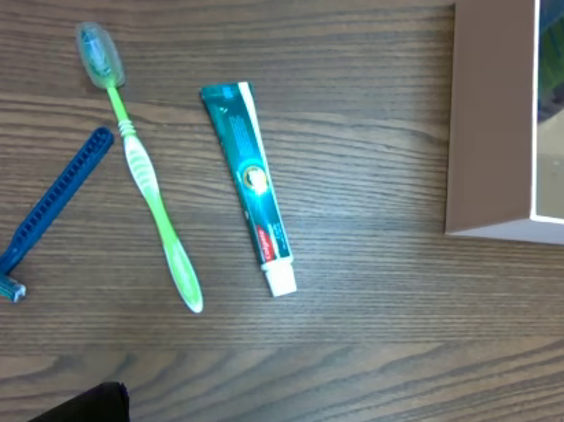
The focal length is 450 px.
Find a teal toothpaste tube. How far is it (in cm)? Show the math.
Location: (228, 97)
Opposite edges: (224, 84), (295, 289)
Size in the image = √((295 − 224)² + (289 − 84)²) = 217 px
Physical size ≈ 14.3 cm
Distance from the camera = focal length × physical size / size in the image = 450 × 14.3 / 217 = 29.7 cm
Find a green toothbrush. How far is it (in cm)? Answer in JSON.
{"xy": [99, 56], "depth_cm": 26.3}
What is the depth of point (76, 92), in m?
0.279
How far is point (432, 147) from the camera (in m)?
0.334
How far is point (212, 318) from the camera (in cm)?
29.0
